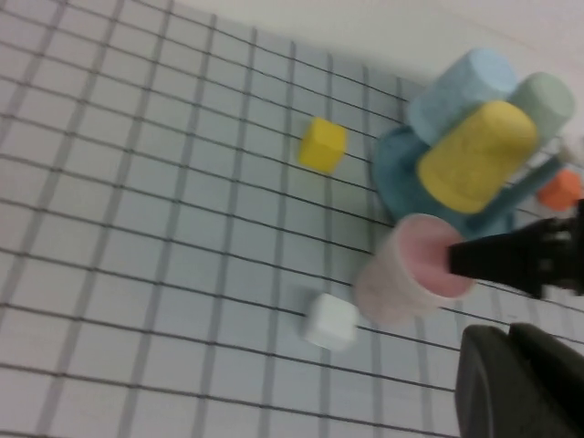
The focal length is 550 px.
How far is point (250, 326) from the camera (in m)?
0.48
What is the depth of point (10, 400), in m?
0.37
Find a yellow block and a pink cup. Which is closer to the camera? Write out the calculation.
Yellow block: at (323, 145), depth ≈ 59.6 cm
Pink cup: at (406, 282), depth ≈ 46.0 cm
Compare the depths: 46.0 < 59.6
Closer: pink cup
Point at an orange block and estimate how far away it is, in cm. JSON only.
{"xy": [562, 191], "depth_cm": 74.8}
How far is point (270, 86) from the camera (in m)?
0.68
